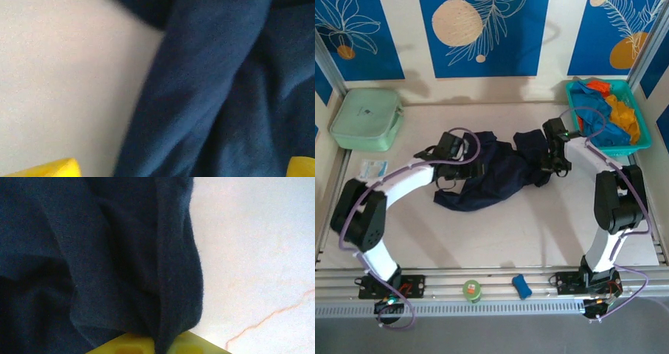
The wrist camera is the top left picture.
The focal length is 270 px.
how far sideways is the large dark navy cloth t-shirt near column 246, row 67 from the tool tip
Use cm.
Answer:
It's 4.2 cm right.
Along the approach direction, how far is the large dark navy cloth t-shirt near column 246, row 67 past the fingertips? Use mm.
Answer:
Approx. 90 mm.
